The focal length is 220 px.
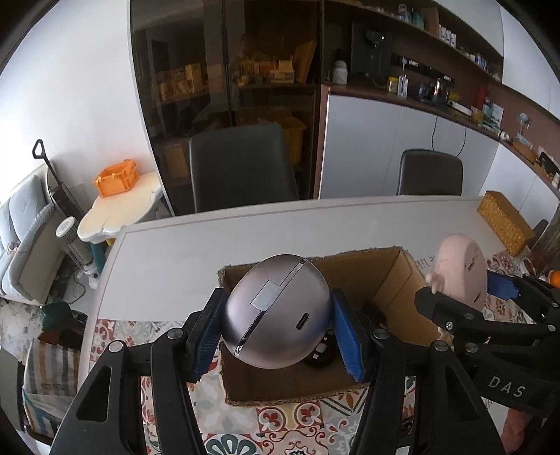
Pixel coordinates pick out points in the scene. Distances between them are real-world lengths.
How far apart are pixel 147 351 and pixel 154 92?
112.8cm

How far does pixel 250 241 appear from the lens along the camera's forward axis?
0.467 meters

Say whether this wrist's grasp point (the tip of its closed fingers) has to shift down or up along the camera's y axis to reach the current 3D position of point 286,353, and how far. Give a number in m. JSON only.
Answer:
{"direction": "down", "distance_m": 0.019}

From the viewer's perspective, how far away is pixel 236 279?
24.1 centimetres

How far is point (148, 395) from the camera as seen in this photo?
9.11 inches

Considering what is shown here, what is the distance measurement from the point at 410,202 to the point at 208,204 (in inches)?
28.08

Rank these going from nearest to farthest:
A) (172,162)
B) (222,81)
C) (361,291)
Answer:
(361,291)
(222,81)
(172,162)

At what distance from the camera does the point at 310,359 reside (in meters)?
0.262

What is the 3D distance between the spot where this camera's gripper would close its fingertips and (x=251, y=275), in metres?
0.033

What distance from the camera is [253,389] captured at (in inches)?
9.94

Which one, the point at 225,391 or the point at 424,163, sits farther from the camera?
the point at 424,163

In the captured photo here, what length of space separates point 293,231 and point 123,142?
54.27 inches

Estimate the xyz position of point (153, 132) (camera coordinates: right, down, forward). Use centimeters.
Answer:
(-60.7, -51.5, 82.9)

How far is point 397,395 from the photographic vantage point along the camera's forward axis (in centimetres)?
4.4

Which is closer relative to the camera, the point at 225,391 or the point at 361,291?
the point at 225,391

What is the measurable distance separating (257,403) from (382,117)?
108.6 cm

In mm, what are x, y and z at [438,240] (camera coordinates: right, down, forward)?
(426, 7, 456)

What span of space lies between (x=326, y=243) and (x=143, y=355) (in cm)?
42.8

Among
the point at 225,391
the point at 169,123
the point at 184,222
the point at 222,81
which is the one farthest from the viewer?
the point at 169,123

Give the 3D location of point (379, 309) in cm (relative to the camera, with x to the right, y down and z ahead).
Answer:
(16.7, 11.7, 31.0)

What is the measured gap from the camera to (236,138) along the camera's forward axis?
2.380 ft

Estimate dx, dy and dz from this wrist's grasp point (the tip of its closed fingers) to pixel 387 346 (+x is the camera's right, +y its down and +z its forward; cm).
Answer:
(4.2, 0.6, -6.4)

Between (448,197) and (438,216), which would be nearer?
(438,216)

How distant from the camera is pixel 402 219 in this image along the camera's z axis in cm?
51.4

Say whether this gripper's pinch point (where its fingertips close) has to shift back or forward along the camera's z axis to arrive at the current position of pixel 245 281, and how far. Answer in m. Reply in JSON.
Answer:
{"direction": "back", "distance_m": 0.027}

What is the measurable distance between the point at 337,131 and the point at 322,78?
0.865 feet

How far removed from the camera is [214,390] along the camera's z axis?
25.5 centimetres
